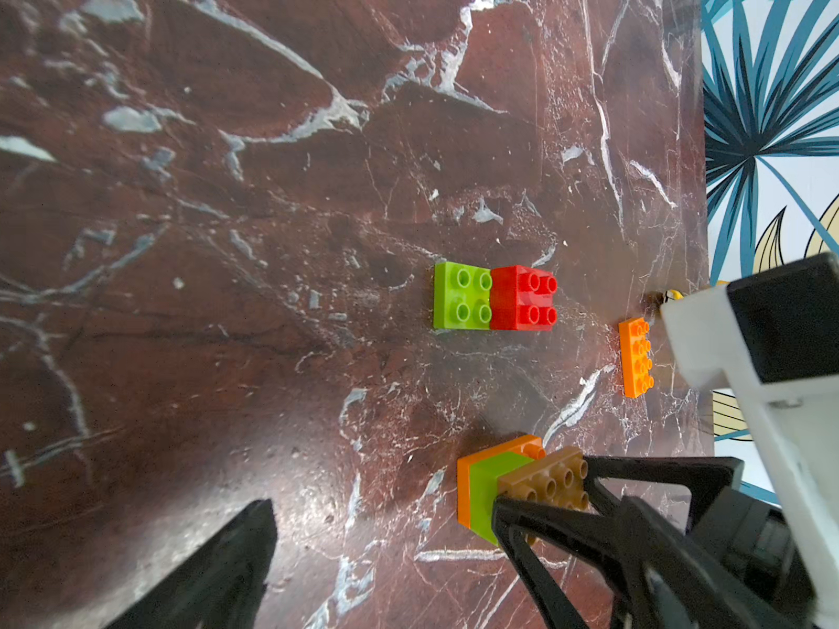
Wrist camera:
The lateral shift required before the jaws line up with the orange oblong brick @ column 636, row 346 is 17.2 cm to the right.
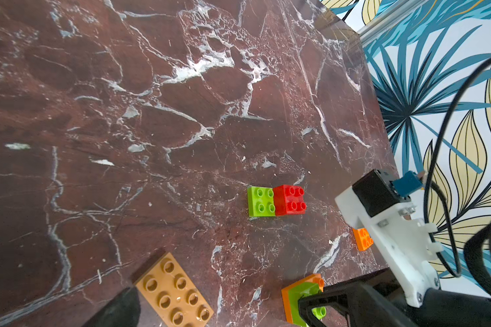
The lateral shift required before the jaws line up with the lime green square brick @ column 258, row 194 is 1.5 cm to the right.
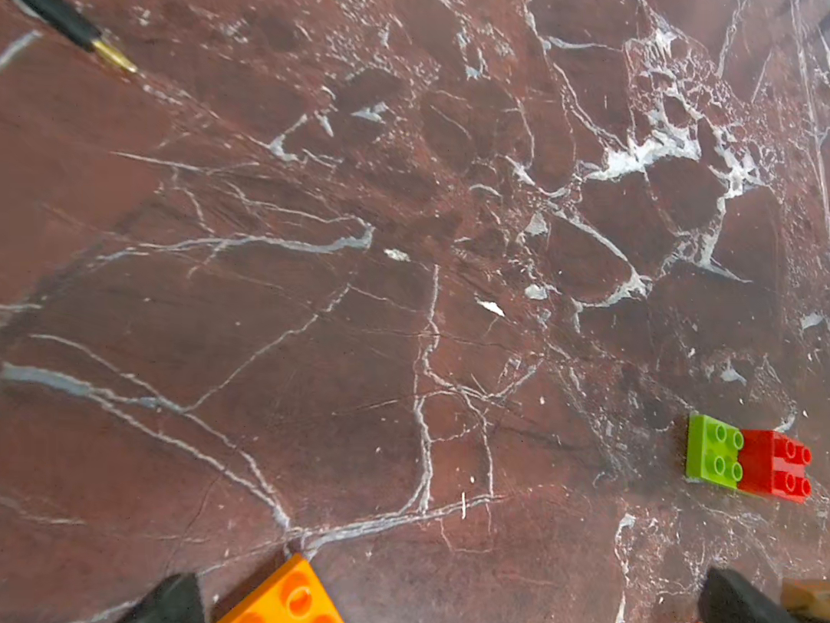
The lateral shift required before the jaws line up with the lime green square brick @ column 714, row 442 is 14.5 cm to the right.
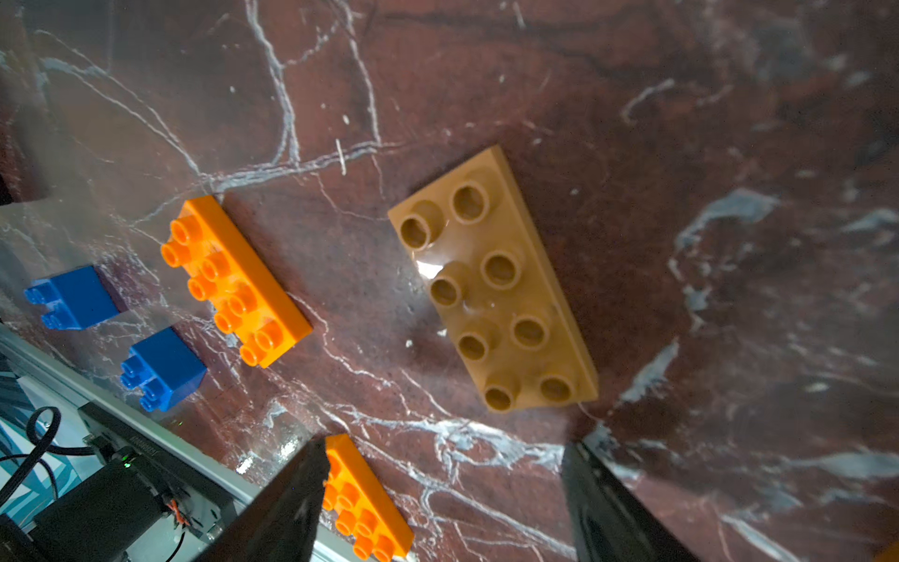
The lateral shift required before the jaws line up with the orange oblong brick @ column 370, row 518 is 3.5 cm to the left.
